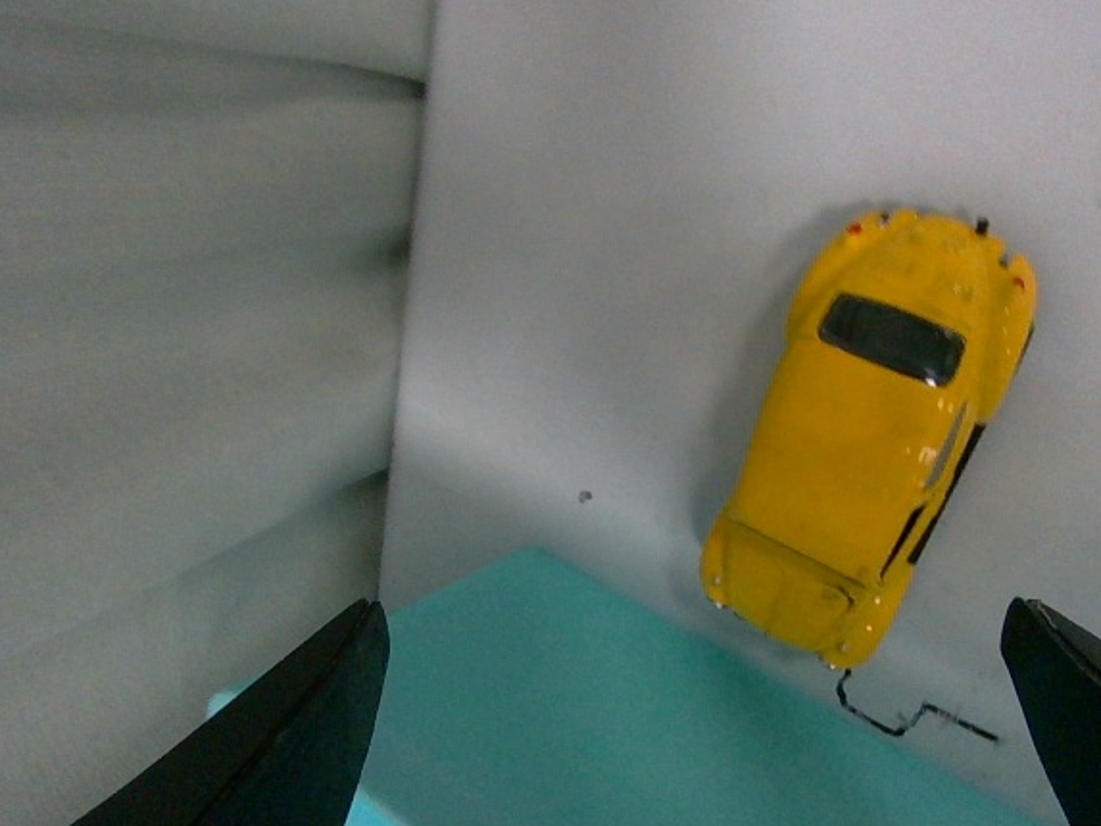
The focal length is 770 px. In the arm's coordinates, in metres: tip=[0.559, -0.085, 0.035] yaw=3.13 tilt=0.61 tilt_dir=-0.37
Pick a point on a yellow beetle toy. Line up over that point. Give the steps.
Yellow beetle toy: at (873, 433)
Where the gripper would land: (825, 474)
Error right in the image ≈ 0.008 m
Error up in the image ≈ 0.009 m
Image right, in the arm's axes = (cos(yaw), sin(yaw)) = (cos(3.13), sin(3.13)) = (-1.000, 0.012)
Image up, in the arm's axes = (-sin(yaw), cos(yaw)) = (-0.012, -1.000)
Move = error right × image right + error up × image up = 0.008 × (-1.000, 0.012) + 0.009 × (-0.012, -1.000) = (-0.008, -0.009) m
Goal = tip + move = (0.559, -0.085) + (-0.008, -0.009) = (0.551, -0.094) m
Distance to move = √((-0.008)² + (-0.009)²) = 0.012 m
Already lined up (within 0.02 m)? 0.012 < 0.02, so yes
